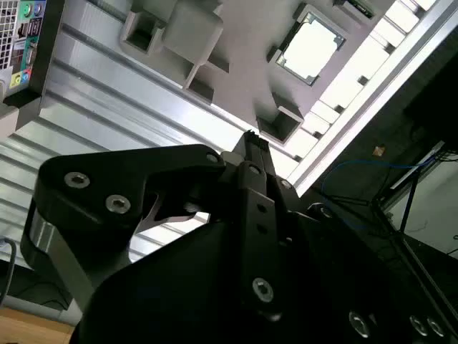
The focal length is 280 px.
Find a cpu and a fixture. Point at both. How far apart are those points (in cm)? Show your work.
Cpu: at (309, 49), depth ~ 28.1 cm
Fixture: at (236, 58), depth ~ 29.9 cm
Gap across the image ~ 7.2 cm
Depth gap = 29.9 - 28.1 = 1.8 cm
Straight-line distance = sqrt(gap across the image**2 + depth gap**2) = sqrt(7.2**2 + 1.8**2) = 7.4 cm
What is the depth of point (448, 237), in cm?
140.9
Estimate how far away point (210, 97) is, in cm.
29.6
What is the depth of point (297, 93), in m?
0.319
